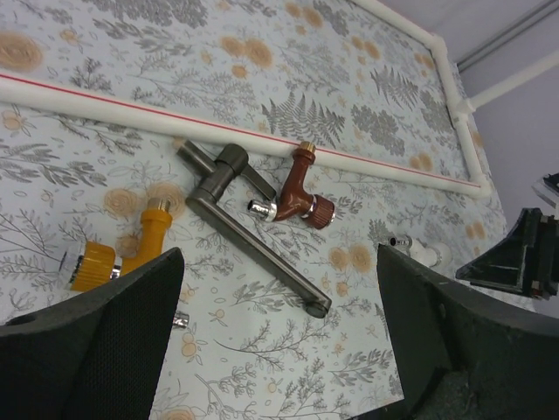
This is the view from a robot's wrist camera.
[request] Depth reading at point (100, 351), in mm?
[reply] 81
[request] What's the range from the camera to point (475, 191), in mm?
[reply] 669
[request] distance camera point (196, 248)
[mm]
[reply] 336
